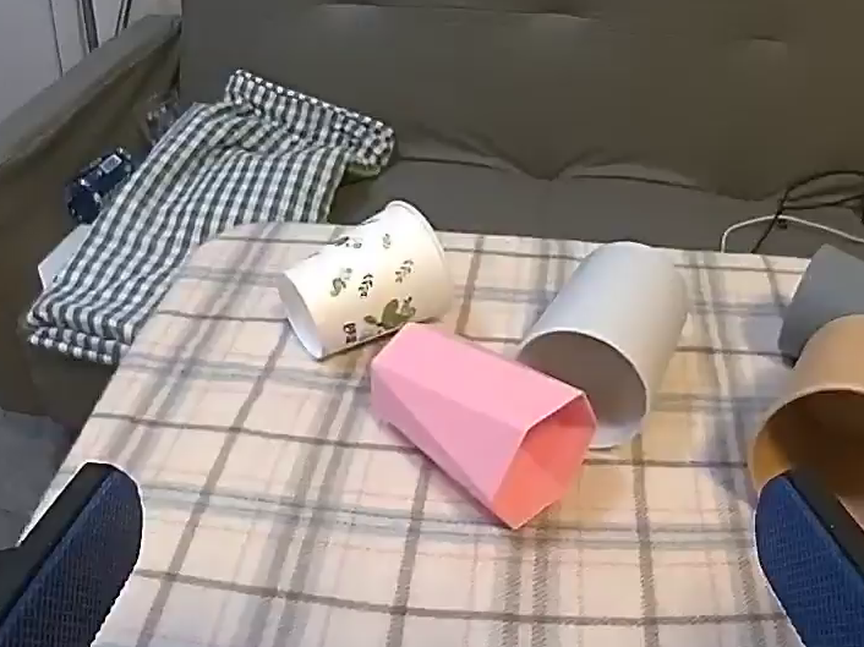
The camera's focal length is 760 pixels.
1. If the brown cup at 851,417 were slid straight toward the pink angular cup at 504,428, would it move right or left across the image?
left
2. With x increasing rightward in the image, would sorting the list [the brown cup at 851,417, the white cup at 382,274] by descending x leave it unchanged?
yes
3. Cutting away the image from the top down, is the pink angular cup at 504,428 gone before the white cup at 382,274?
no
